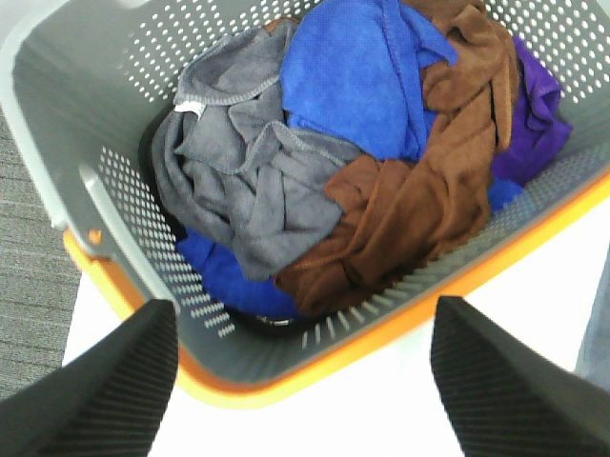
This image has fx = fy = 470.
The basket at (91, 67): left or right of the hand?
Left

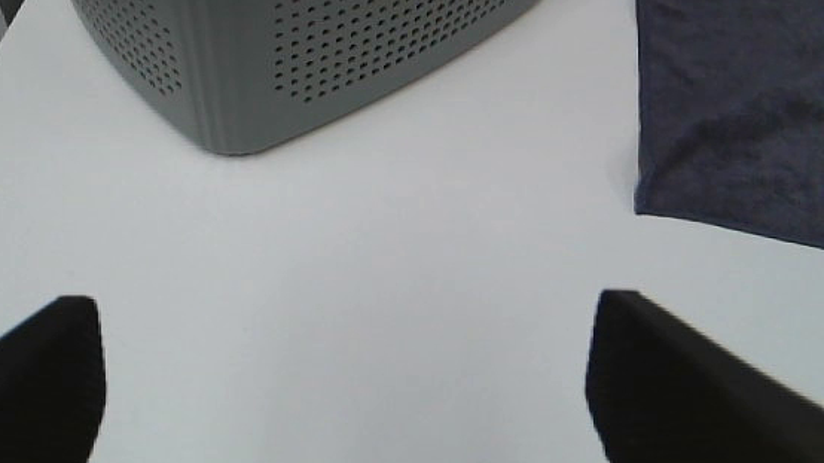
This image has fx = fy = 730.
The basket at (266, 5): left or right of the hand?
Left

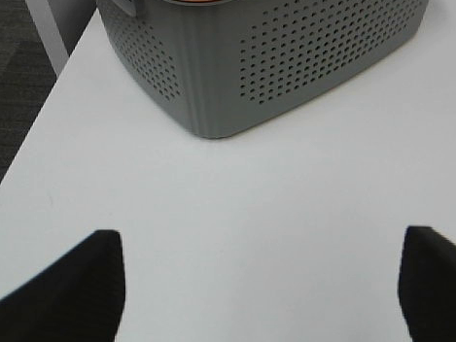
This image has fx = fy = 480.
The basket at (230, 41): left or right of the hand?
Left

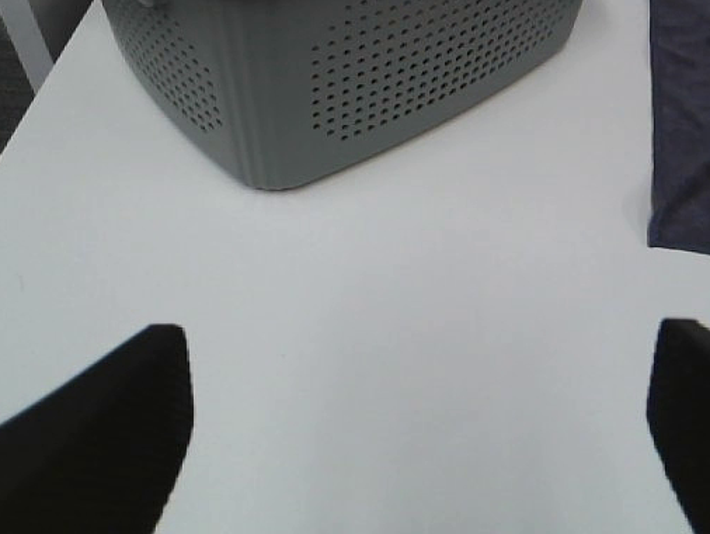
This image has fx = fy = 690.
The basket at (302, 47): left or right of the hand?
Left

